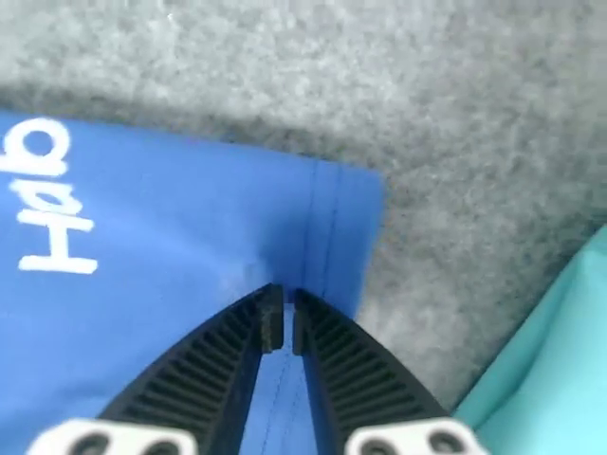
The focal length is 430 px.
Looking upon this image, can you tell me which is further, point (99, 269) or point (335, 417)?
point (99, 269)

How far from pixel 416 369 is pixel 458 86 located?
90 mm

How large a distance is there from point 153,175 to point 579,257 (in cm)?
12.1

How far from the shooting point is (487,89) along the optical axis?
117 mm

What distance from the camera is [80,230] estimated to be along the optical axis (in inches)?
4.62

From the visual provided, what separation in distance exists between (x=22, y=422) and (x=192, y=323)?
0.218ft

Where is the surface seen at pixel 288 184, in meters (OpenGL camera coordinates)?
(-0.007, 0.012, -0.121)

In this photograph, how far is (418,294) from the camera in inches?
5.33

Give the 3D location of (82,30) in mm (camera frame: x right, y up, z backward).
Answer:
(-59, 50, -109)

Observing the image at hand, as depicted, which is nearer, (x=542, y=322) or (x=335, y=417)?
(x=335, y=417)

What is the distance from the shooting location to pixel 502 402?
134 mm

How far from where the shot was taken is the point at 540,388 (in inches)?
4.83

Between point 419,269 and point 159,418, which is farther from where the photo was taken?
point 419,269

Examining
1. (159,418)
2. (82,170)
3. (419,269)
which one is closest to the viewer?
(159,418)

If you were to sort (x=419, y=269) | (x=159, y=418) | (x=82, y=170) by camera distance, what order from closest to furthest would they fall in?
(x=159, y=418), (x=82, y=170), (x=419, y=269)

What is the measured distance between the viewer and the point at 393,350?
0.142 m

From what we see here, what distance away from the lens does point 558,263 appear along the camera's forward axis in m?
0.134

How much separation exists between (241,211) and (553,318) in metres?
0.096

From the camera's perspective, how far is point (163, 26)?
0.360 ft

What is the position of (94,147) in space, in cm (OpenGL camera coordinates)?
(-5.8, 2.1, -11.4)

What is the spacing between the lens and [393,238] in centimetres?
12.9

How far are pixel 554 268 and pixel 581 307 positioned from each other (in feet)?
0.056
